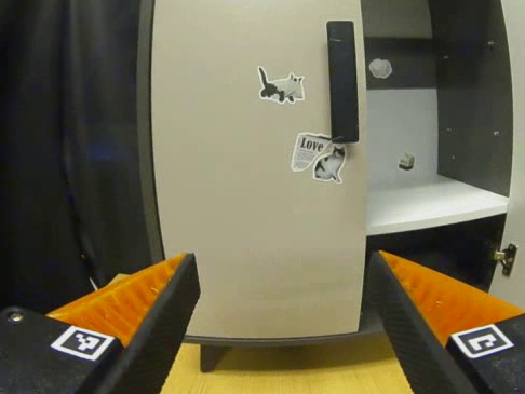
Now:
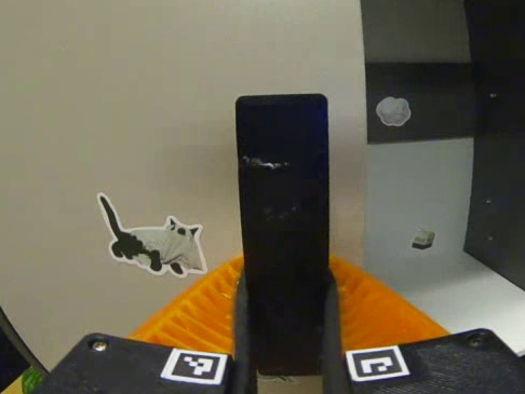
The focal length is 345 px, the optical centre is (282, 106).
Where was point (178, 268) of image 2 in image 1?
[291, 100]
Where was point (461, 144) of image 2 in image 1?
[428, 92]
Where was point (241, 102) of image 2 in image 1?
[328, 25]
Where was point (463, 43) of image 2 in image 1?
[428, 25]
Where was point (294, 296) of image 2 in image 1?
[345, 93]
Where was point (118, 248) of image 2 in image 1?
[263, 93]
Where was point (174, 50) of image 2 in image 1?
[293, 12]
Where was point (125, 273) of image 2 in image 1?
[264, 107]
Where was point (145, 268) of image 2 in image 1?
[275, 102]
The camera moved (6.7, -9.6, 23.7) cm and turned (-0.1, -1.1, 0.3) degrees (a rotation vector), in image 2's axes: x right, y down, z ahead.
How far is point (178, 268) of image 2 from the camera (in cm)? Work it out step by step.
Same point in image 1: (291, 100)
Lens distortion: too large to triangulate
Depth by eye ≈ 14.3 cm
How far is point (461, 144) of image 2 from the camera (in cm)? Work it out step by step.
Same point in image 1: (428, 92)
Lens distortion: too large to triangulate
Depth by eye ≈ 44.9 cm
